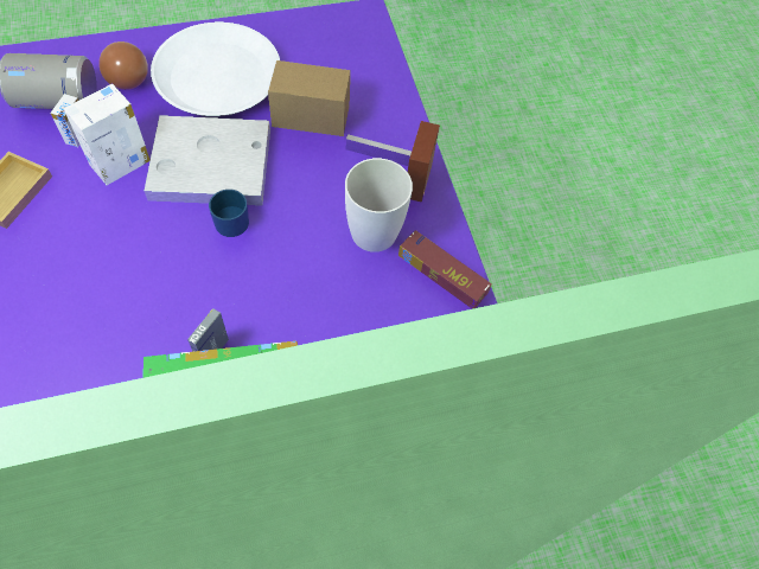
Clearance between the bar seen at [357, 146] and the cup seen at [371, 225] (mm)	88
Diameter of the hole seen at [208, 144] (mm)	32
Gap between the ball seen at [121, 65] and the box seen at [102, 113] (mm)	81
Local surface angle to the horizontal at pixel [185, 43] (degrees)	41
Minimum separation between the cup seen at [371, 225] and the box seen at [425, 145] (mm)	31
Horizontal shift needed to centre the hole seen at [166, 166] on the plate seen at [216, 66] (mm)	191
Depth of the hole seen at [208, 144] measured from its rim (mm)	6
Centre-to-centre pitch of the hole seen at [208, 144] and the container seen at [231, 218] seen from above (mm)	120
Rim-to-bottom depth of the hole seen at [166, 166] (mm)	6
